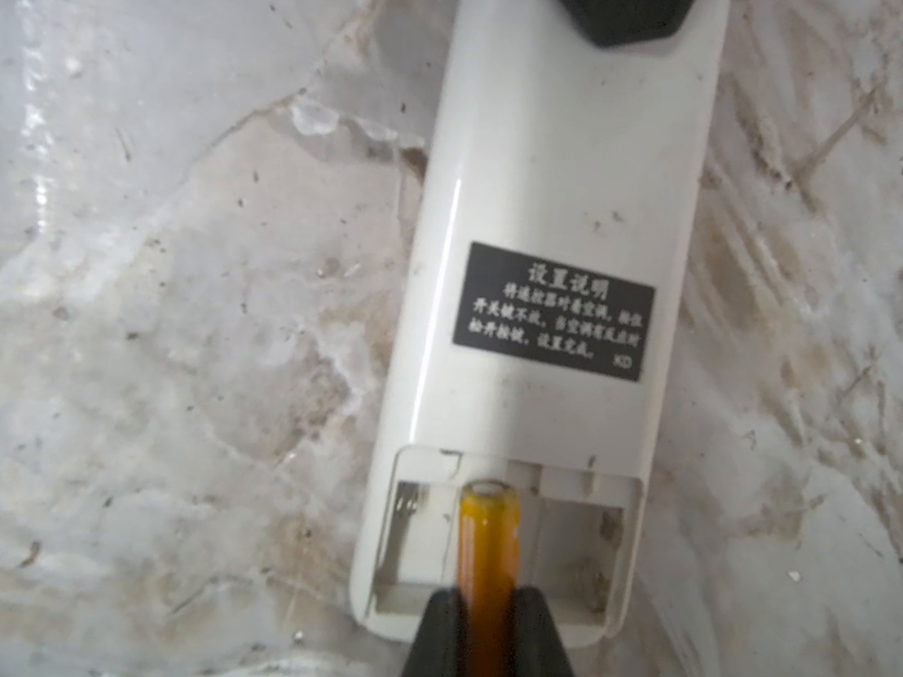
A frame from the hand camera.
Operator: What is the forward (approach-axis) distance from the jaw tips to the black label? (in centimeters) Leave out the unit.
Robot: 2.6
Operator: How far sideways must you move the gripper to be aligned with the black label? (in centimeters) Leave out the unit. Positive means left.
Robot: -1.3
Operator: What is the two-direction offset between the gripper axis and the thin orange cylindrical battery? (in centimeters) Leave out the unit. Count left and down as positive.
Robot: (-0.2, -2.0)
